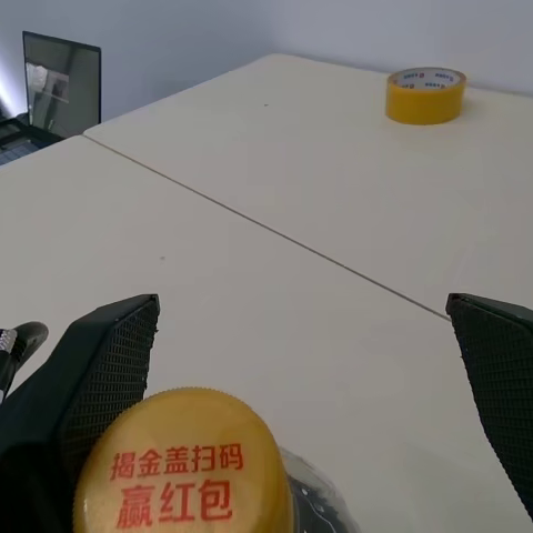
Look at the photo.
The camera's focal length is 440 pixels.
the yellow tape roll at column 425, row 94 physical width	8.0 cm
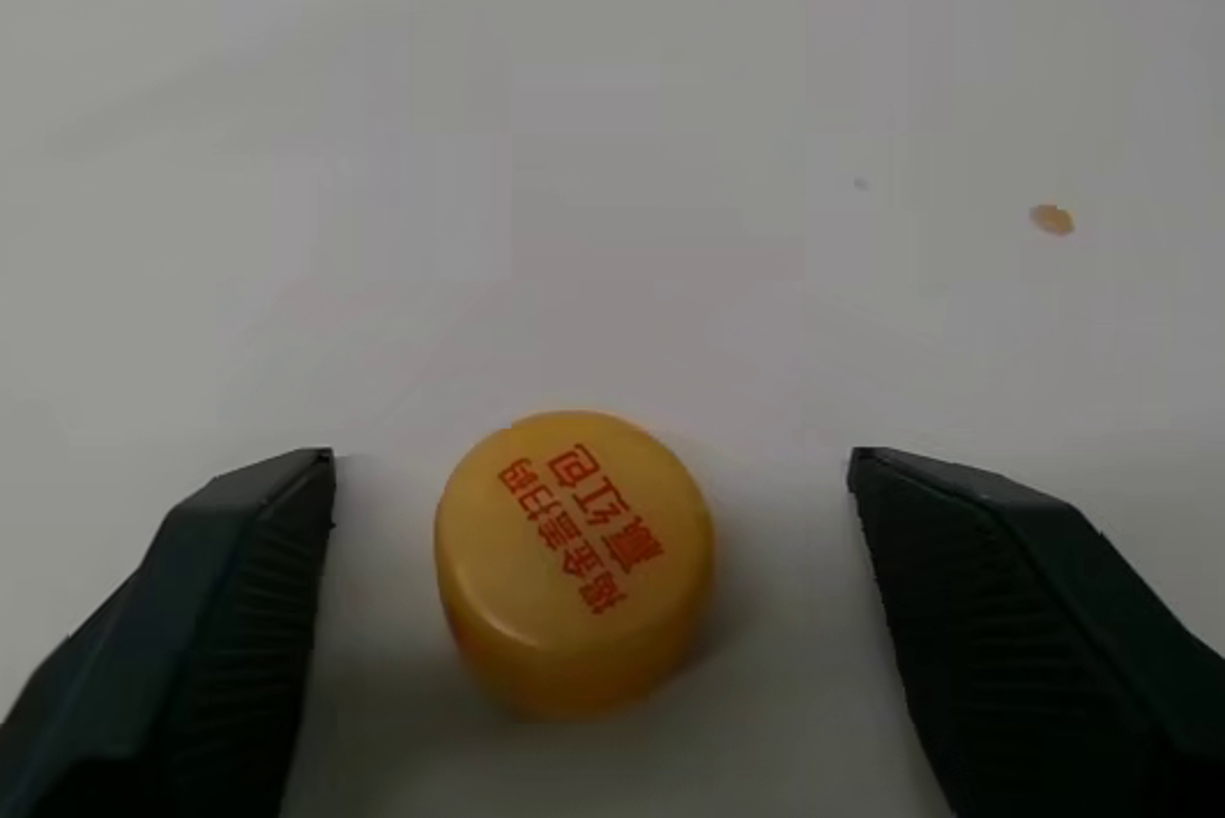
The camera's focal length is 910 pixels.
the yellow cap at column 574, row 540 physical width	2.5 cm
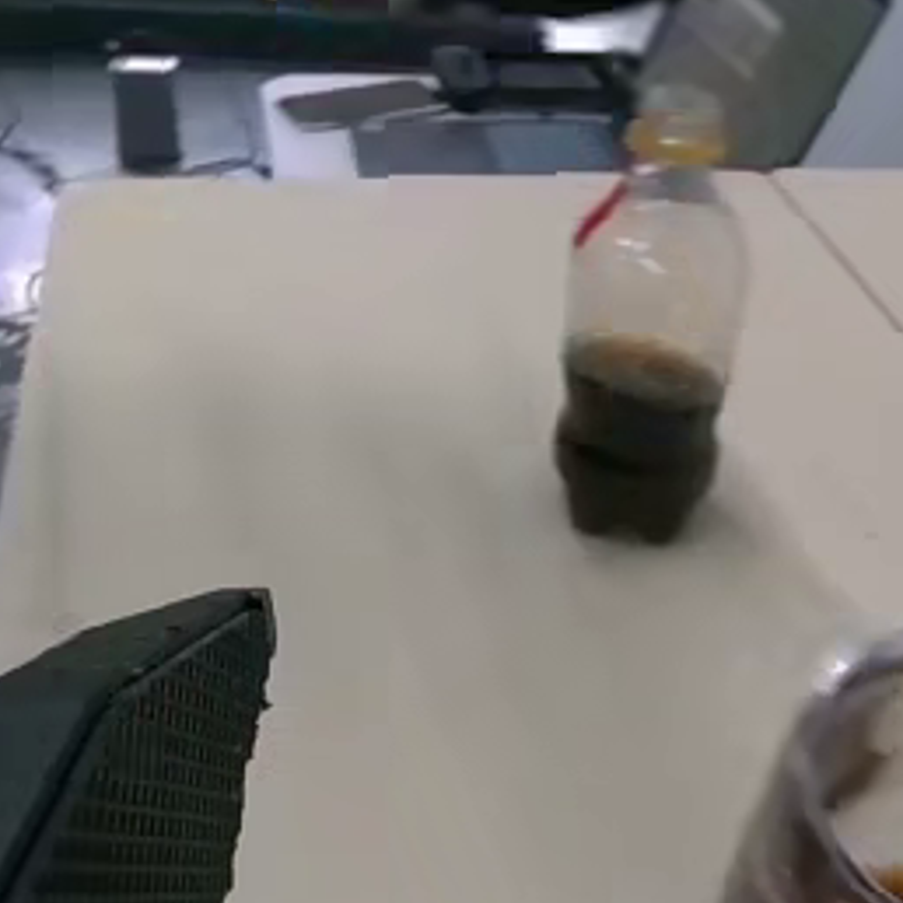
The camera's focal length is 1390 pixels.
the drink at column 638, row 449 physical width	5.4 cm
